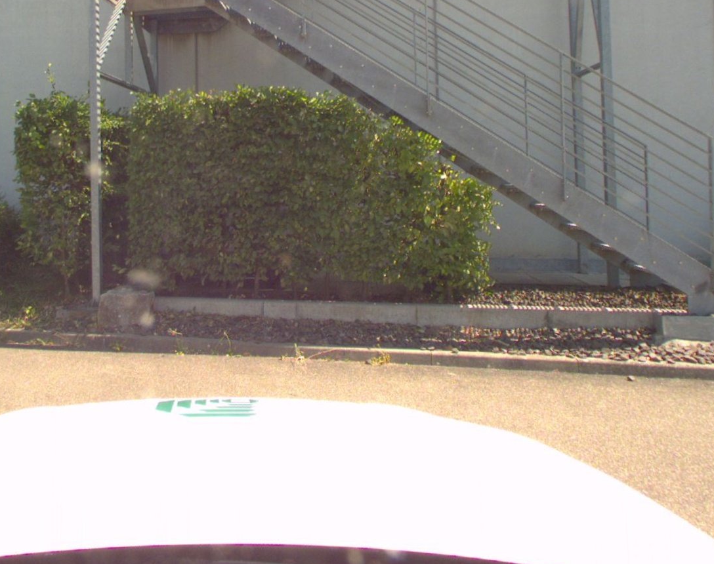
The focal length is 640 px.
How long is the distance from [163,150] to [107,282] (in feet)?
5.73

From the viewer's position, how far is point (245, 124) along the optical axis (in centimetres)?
538

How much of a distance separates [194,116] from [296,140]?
950 millimetres

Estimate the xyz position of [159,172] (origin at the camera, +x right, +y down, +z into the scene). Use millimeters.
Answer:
(-1763, -931, 5430)

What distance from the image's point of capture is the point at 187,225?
221 inches

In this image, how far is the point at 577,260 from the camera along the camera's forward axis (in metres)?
7.84

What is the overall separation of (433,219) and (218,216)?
1.91 m

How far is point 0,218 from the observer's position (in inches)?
250

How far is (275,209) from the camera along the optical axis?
6.21 metres

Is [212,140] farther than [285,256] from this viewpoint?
No

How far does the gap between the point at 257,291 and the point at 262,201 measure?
976mm

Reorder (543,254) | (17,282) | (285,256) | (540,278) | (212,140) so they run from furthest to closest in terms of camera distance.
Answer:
(543,254) → (540,278) → (17,282) → (285,256) → (212,140)

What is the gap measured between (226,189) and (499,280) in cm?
312

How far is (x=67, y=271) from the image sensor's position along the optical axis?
684 centimetres

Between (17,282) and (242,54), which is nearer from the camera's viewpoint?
(17,282)

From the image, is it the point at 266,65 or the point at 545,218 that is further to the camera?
the point at 266,65

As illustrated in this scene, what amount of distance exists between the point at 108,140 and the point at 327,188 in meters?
2.55

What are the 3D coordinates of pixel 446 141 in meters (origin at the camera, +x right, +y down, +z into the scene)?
(0.71, -1.17, 5.55)

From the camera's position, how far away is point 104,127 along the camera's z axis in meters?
5.77

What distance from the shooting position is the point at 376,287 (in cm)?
674

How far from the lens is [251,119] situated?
17.6ft

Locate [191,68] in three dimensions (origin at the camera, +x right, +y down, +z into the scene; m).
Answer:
(-2.05, -2.61, 7.50)

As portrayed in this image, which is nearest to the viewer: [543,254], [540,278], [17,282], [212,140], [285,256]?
[212,140]
